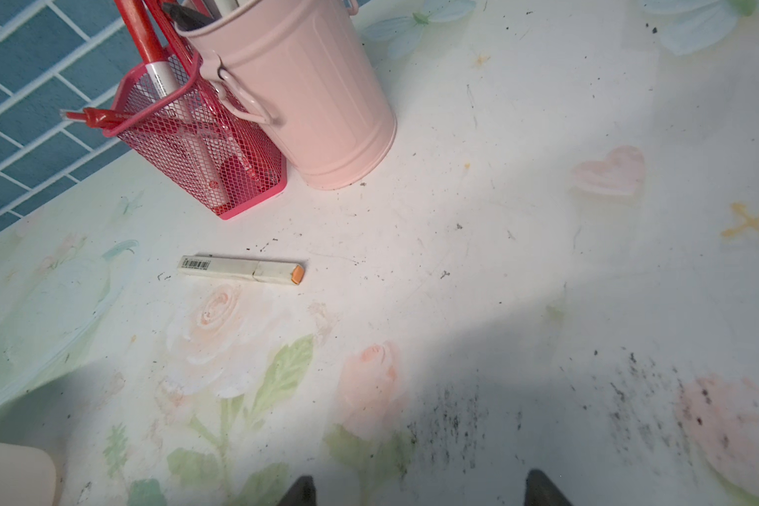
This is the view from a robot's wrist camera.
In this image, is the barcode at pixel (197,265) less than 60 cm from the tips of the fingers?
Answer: Yep.
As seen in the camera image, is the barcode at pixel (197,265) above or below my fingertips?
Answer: Above.
